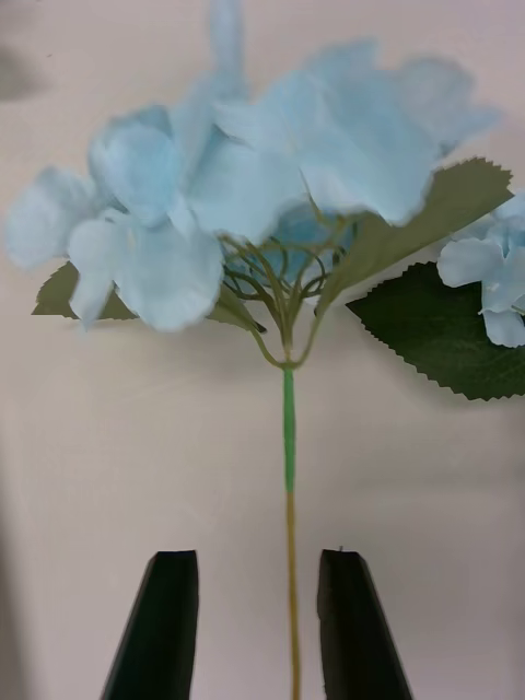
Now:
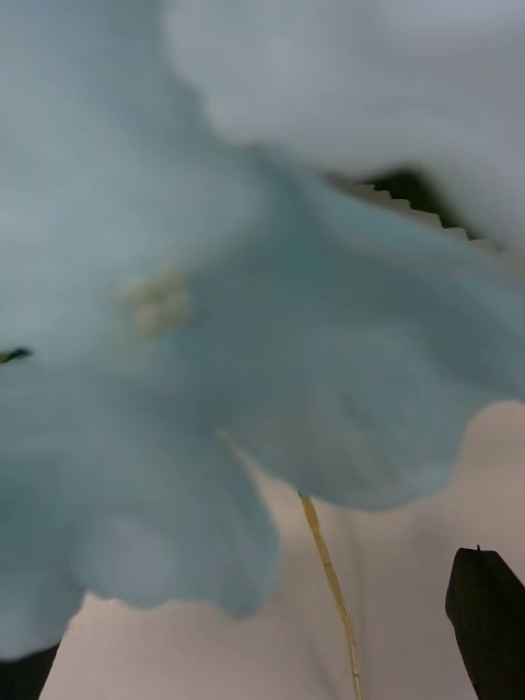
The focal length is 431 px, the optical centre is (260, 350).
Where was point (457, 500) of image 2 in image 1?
[411, 506]
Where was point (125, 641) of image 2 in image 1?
[205, 573]
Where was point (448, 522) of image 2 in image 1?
[405, 518]
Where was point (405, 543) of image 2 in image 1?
[379, 528]
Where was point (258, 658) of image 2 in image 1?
[283, 592]
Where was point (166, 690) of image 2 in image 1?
[225, 607]
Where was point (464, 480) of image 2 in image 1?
[416, 494]
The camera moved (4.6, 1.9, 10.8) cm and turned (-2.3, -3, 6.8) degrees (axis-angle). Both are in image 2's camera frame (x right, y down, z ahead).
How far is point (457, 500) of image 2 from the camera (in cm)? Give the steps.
In image 1: (411, 506)
Lens distortion: small
With the camera's turn undone = (411, 506) rotated by (2.3, 3, -6.8) degrees = (451, 469)
Parallax in y = 469 - 500 = -31 px
Pixels from centre = 469 - 350 = 119 px
Depth = (focal length * move down - pixels from centre * move ahead) / parallax = (431 * 1.9 - 119 * 10.8) / (-31) = (818.9 - 1285.2) / (-31) = -466.3 / (-31) = 15.0 cm
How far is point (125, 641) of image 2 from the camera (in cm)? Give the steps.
In image 1: (205, 573)
Lens distortion: too large to triangulate
Depth by eye ≈ 15.7 cm
